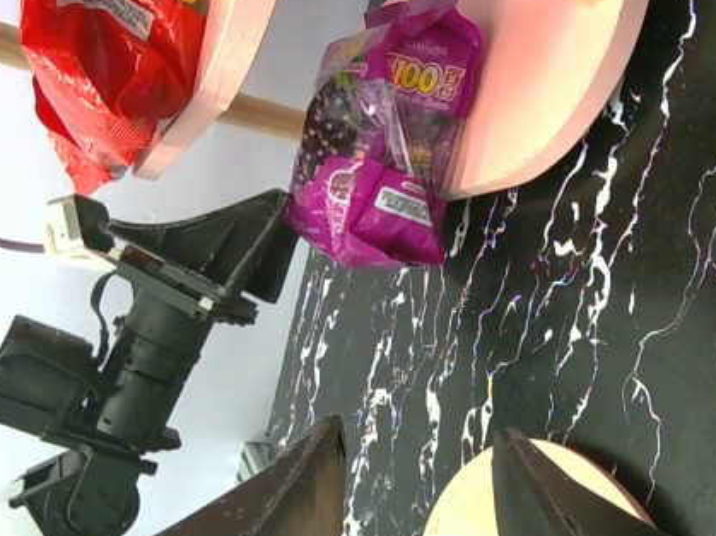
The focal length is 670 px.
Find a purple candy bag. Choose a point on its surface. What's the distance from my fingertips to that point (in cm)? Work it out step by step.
Where the fingertips would meet: at (410, 437), depth ≈ 14.9 cm
Purple candy bag: at (390, 103), depth ≈ 38.8 cm
Forward = object depth − fingertip depth = 38.8 − 14.9 = 23.9 cm
Right of the fingertips ≈ -1.5 cm
Down from the fingertips ≈ -16.3 cm
Straight-line distance = √(forward² + right² + down²) = √(23.9² + (-1.5)² + (-16.3)²) = 29.0 cm
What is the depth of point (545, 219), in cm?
38.1
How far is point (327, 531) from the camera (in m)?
0.132
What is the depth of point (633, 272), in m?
0.319
